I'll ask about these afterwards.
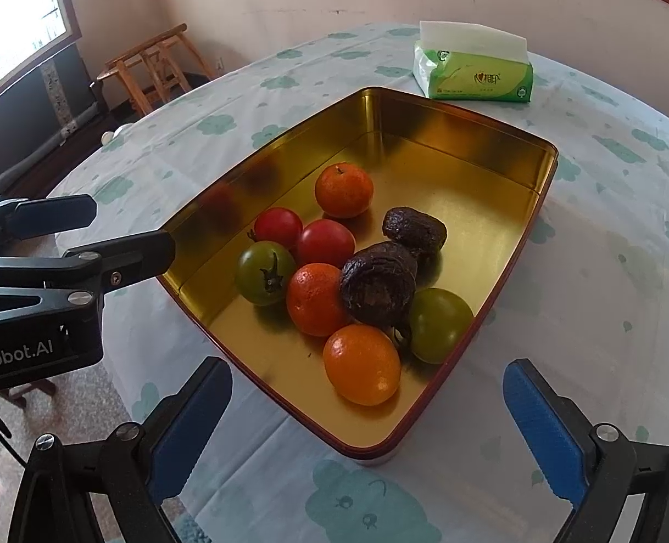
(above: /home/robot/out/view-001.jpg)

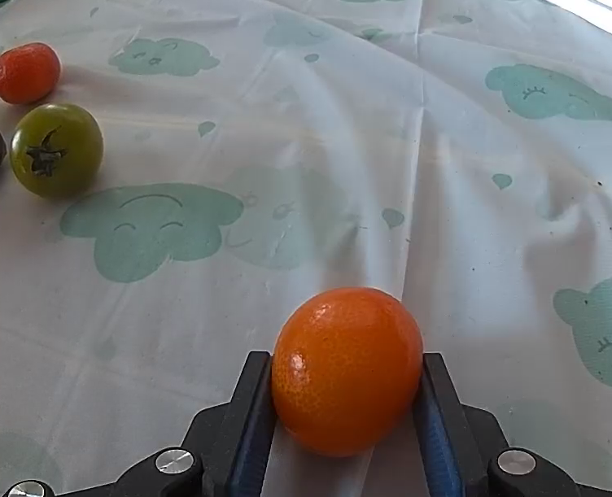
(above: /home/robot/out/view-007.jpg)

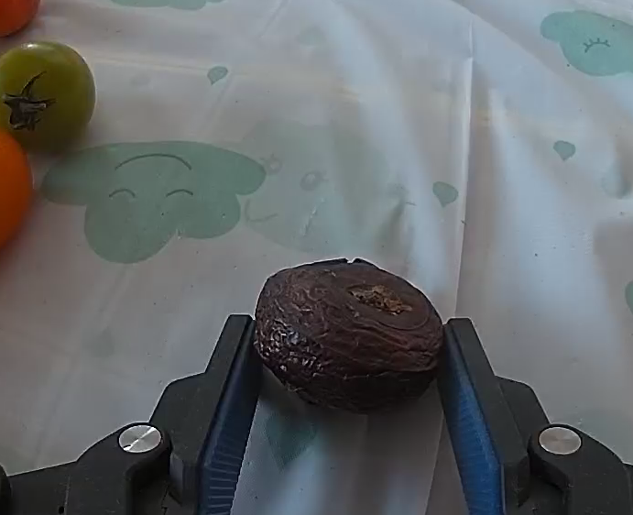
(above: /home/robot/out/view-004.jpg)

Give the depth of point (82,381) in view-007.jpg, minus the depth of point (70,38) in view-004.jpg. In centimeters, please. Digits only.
-7.2

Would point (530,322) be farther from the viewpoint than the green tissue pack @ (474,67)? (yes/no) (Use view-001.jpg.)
no

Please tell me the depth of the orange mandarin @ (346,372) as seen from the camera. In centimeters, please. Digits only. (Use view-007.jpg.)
10.1

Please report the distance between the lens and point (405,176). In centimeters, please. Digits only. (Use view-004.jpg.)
15.9

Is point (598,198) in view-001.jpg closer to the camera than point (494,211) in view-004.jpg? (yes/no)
no

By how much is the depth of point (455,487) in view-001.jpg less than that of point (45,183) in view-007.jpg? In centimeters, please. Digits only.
3.7

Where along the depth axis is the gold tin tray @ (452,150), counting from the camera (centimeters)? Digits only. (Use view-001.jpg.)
26.2

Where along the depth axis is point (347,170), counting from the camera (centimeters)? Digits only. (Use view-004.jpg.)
16.1

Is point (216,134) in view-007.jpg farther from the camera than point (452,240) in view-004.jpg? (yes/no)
yes

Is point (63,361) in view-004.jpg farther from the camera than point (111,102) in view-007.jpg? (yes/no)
no

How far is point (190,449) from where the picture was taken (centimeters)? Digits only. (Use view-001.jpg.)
7.6

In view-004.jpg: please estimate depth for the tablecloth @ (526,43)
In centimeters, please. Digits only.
19.2

